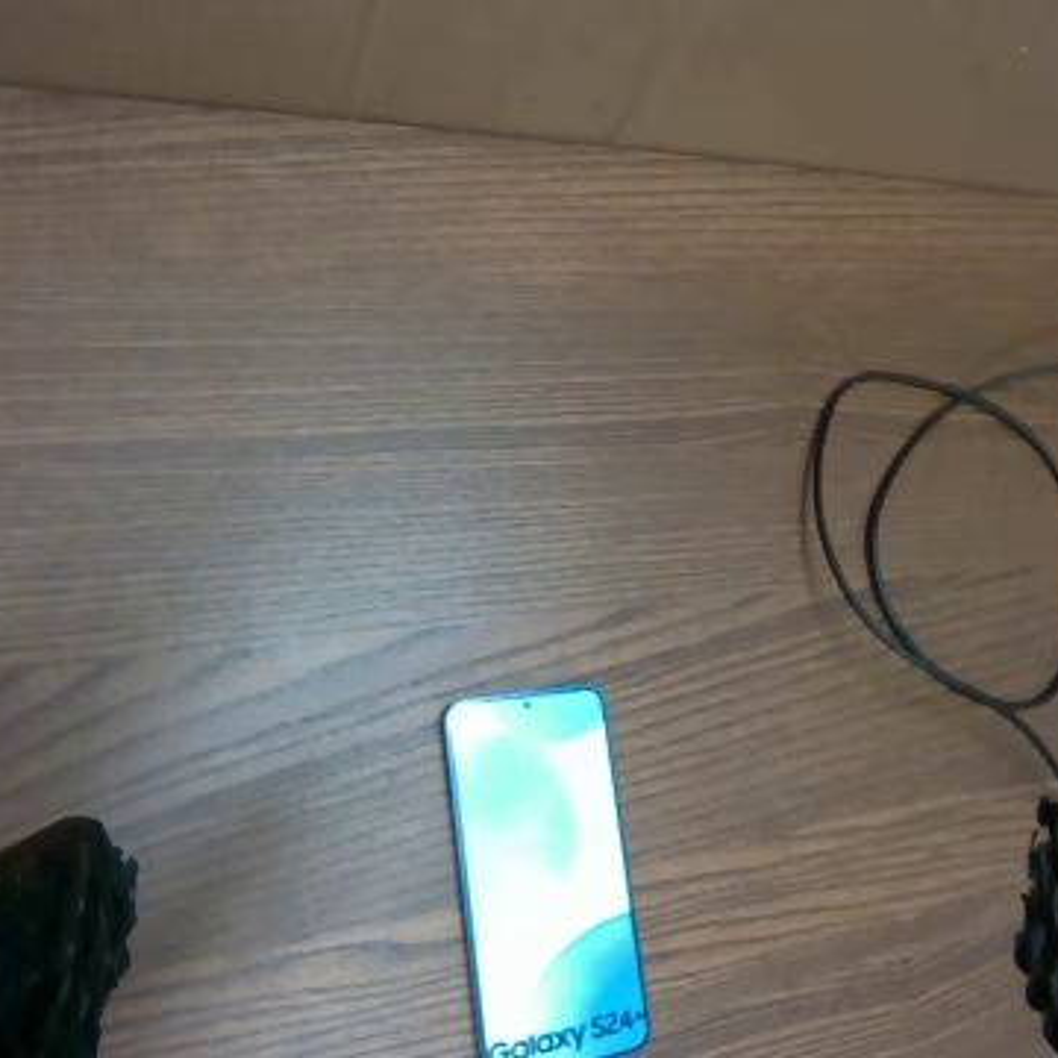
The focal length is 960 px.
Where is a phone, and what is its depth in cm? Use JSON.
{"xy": [556, 959], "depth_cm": 40.9}
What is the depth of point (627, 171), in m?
0.53
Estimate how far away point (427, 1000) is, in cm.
39.2
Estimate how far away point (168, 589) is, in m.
0.39
